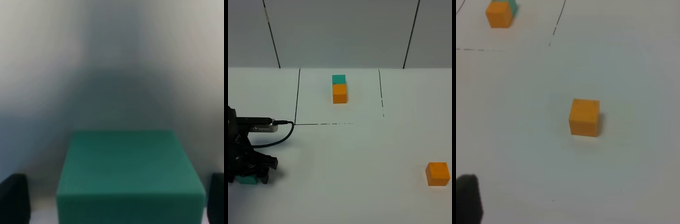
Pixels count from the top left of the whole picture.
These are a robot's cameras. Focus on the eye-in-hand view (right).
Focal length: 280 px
Operator: Does reaching the orange cube located at 584,116 mean moving the hand left or right?
Robot: right
Operator: The orange cube located at 584,116: still ahead of the fingertips after they advance 20 cm in the direction they face? Reply YES or NO.
Robot: YES
